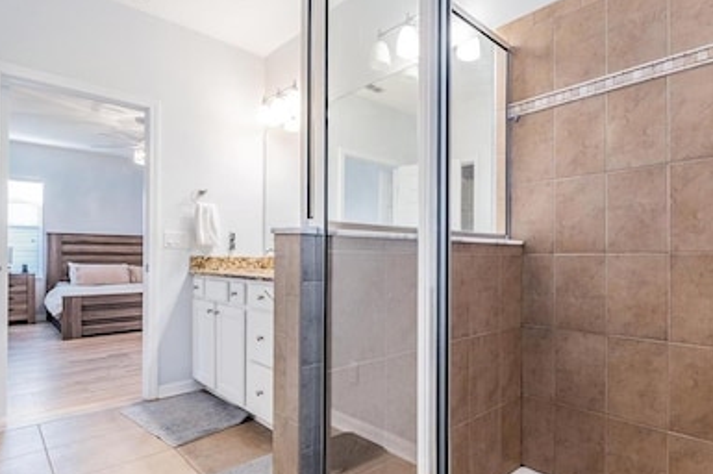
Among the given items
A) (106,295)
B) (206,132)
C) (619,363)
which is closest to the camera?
(619,363)

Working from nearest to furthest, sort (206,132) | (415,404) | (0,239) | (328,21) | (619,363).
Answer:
(415,404)
(328,21)
(619,363)
(0,239)
(206,132)

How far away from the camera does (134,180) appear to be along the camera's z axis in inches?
296

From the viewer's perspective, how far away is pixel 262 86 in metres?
3.74

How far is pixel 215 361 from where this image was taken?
292 cm

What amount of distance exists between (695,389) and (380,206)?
115cm

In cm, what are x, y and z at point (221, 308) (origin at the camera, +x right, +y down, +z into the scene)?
(-79, 45, 288)

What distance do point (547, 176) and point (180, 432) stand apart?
2.27 meters

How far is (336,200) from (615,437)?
4.16 ft

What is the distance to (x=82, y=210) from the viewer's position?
23.4ft

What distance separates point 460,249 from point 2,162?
2741 millimetres

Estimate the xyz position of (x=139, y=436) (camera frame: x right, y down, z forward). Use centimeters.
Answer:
(-109, 105, 248)

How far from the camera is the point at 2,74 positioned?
9.23ft

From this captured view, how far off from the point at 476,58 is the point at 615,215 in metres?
0.88

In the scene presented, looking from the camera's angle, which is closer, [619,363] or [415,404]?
[415,404]

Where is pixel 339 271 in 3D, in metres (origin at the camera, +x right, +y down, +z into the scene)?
(-0.03, 0.08, 1.06)

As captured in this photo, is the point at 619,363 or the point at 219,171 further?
the point at 219,171

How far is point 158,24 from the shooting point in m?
3.29

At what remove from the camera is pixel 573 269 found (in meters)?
1.55

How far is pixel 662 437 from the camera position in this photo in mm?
1261

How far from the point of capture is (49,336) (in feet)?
18.3

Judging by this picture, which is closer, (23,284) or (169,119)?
(169,119)

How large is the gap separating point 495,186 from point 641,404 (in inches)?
39.5
